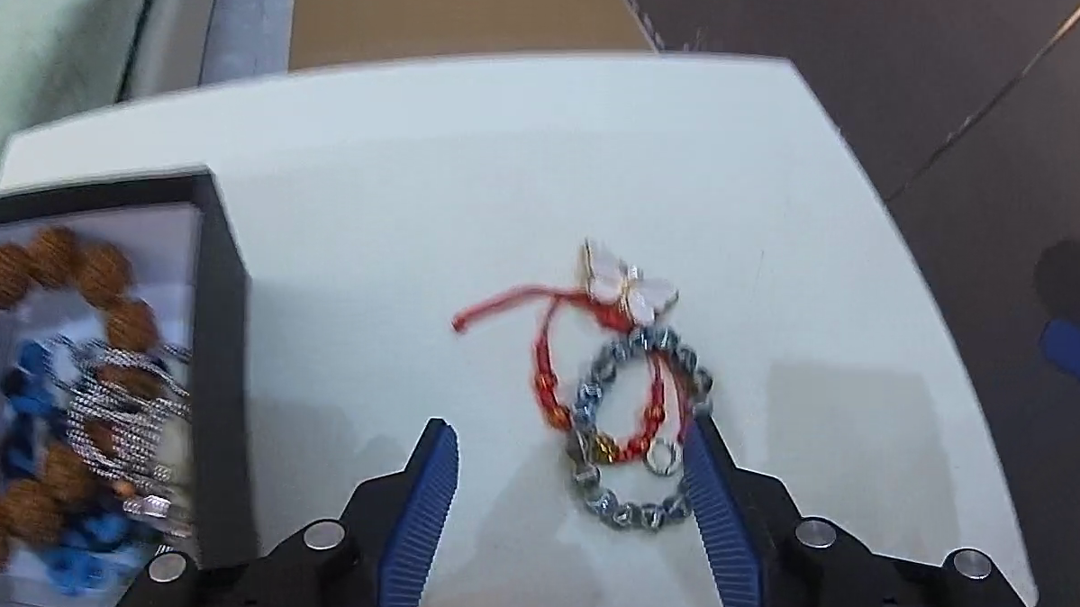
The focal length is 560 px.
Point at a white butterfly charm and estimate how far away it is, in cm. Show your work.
Pixel: (613, 284)
Edges: (583, 264), (666, 311)
Size in the image = √((666 - 583)² + (311 - 264)²) = 95 px
True size ≈ 3.6 cm
Depth = focal length × true size / size in the image = 560 × 3.6 / 95 = 21.2 cm
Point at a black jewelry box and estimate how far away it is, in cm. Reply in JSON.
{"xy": [168, 222], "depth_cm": 12.8}
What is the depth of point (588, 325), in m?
0.199
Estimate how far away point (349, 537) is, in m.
0.073
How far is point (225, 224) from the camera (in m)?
0.135
